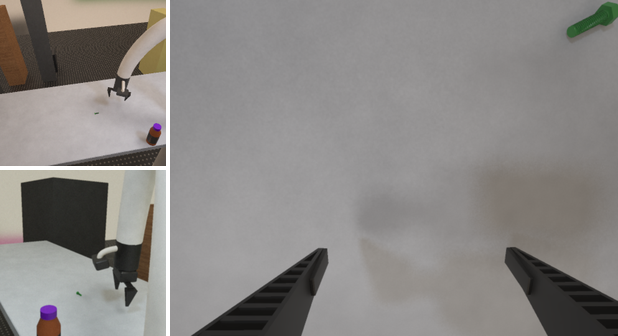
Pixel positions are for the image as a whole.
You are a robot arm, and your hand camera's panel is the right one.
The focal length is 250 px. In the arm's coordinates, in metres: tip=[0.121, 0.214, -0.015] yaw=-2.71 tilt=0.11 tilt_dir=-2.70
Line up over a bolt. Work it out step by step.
Bolt: pixel (598, 18)
Where the gripper would land: (404, 219)
Offset right in the picture ≈ 0.097 m
Offset up in the picture ≈ 0.110 m
Picture right, in the arm's axes = (cos(yaw), sin(yaw)) = (cos(-2.71), sin(-2.71)) = (-0.908, -0.418)
Picture up, in the arm's axes = (-sin(yaw), cos(yaw)) = (0.418, -0.908)
Move = offset right * picture right + offset up * picture up = 0.097 * (-0.908, -0.418) + 0.110 * (0.418, -0.908) = (-0.042, -0.140) m
Target = tip + move = (0.121, 0.214) + (-0.042, -0.140) = (0.079, 0.074) m
Distance to move = sqrt((-0.042)^2 + (-0.140)^2) = 0.146 m
Lined up before the move (within 0.02 m)? 0.146 >= 0.02, so no
